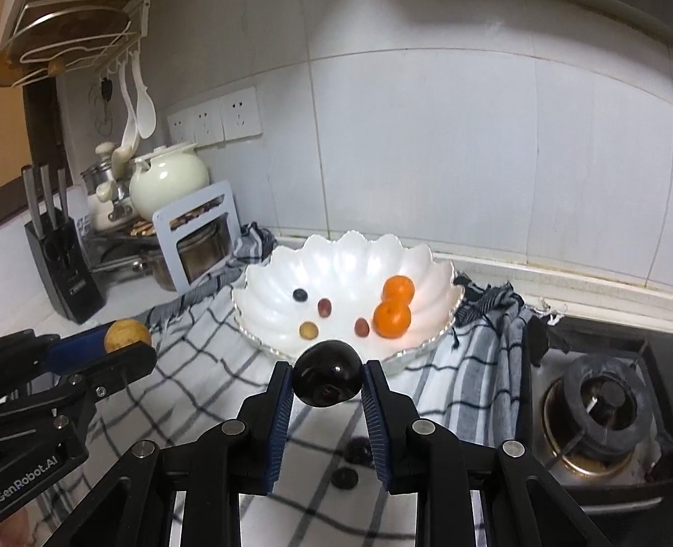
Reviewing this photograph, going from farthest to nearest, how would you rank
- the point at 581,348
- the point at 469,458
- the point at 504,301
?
the point at 504,301, the point at 581,348, the point at 469,458

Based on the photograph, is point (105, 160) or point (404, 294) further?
point (105, 160)

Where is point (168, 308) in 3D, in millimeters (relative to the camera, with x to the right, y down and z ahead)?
(-269, 55, 433)

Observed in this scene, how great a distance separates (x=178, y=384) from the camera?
31.9 centimetres

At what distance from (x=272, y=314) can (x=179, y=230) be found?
0.692 feet

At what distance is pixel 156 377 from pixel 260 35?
0.547 m

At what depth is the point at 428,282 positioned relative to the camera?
41.0 cm

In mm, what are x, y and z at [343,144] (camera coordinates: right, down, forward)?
(12, -200, 444)

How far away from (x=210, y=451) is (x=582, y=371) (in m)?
0.323

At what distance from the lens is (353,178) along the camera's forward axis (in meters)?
0.469

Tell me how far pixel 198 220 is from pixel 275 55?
31.0cm

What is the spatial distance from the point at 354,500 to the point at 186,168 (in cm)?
52.9

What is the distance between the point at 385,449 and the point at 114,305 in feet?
2.071

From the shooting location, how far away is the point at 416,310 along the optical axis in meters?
0.392

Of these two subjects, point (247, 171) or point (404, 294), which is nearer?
point (404, 294)

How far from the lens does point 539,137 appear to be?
1.041 feet

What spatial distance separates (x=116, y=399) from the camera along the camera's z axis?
0.957 feet

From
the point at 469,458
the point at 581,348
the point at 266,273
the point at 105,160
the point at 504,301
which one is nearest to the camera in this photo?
the point at 469,458

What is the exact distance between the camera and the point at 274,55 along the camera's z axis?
400 millimetres

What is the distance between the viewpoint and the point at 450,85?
336mm

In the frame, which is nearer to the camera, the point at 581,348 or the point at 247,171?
the point at 581,348

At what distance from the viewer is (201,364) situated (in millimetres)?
352

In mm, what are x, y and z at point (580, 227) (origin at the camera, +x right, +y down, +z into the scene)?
(364, -73, 344)
